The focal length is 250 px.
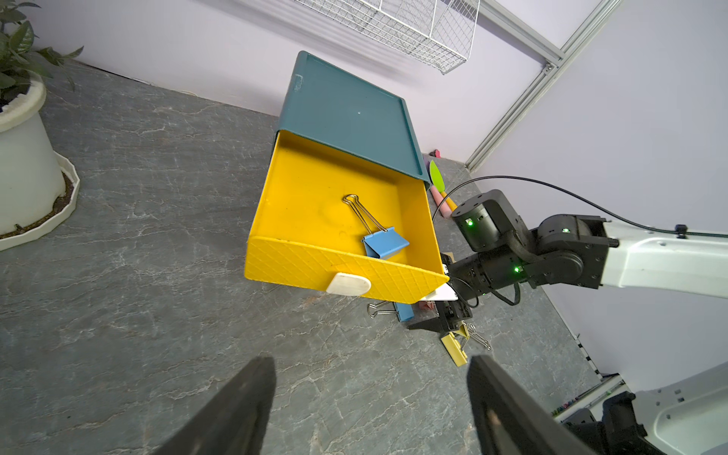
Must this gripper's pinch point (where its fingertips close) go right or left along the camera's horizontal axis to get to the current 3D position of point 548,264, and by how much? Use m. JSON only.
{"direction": "right", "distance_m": 0.214}

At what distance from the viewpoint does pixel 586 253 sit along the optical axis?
0.284 m

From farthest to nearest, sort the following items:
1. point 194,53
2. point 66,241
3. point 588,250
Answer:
point 194,53 > point 66,241 > point 588,250

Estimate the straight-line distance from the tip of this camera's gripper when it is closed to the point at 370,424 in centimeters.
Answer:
31.0

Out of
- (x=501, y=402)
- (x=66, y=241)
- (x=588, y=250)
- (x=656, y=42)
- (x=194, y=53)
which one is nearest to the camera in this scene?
(x=501, y=402)

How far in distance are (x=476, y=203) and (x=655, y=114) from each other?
2.032ft

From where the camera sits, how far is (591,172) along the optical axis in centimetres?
68.2

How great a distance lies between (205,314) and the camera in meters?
0.328

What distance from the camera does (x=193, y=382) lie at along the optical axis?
0.938 ft

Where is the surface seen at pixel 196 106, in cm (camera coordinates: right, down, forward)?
(-35.9, -23.2, 53.9)

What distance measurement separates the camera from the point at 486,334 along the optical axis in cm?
51.2

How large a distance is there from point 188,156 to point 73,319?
0.278m

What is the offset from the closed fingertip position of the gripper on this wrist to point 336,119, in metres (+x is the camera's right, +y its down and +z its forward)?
(-0.037, -0.169, 0.214)

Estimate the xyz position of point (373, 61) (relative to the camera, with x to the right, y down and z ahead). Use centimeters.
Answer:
(1.6, -37.8, 63.5)

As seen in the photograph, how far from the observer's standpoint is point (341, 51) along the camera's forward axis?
59.8cm

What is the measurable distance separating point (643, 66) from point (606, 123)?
0.418 feet

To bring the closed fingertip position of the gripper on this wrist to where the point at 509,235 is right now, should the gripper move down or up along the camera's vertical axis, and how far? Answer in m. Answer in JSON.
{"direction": "up", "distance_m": 0.038}

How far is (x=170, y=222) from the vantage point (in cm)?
37.6

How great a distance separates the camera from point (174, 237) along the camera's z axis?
367 mm

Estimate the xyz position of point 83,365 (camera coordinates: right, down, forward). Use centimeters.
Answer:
(-28.7, 13.4, 25.8)

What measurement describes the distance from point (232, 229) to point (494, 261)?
39.5 centimetres

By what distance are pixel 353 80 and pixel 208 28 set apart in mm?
346

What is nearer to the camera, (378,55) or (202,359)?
(202,359)

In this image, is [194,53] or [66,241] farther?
[194,53]

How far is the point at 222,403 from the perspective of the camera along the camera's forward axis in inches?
2.86

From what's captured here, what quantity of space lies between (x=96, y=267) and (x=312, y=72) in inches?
13.95
